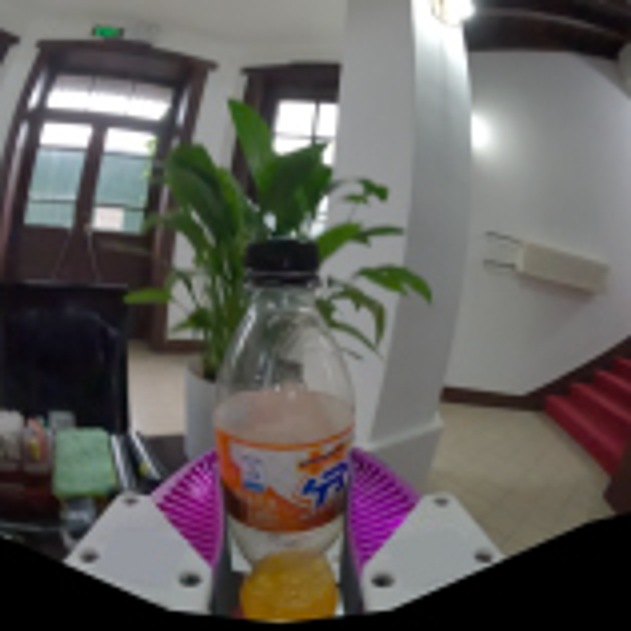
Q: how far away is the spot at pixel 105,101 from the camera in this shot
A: 2.60 m
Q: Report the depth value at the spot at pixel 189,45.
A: 2.57 m
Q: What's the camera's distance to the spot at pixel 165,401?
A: 2.15 m
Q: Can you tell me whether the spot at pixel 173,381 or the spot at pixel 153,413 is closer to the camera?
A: the spot at pixel 153,413
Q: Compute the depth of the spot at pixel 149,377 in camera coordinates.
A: 2.50 m
